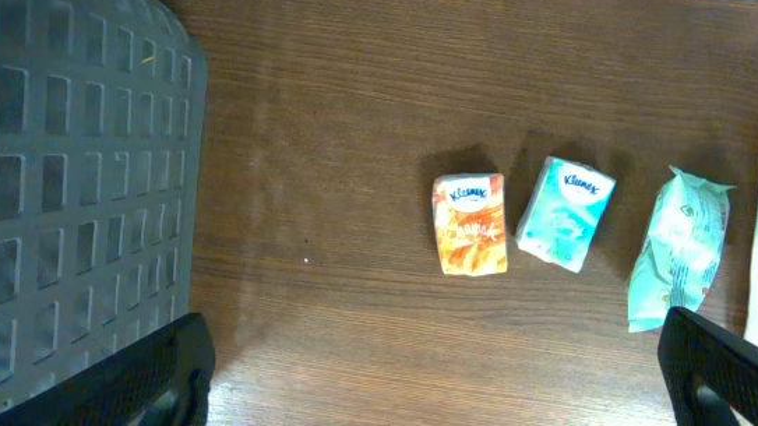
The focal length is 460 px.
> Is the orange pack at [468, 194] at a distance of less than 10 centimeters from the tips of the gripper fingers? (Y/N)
N
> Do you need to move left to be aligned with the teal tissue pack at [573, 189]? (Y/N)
N
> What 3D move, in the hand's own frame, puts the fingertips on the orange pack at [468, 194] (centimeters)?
2.1 centimeters to the right, 9.2 centimeters down, 23.2 centimeters forward
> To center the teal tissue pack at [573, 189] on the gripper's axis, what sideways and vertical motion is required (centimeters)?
9.9 centimeters to the right, 8.6 centimeters down
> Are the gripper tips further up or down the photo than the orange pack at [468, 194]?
down
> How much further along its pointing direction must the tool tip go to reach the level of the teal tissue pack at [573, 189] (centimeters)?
22.9 centimeters
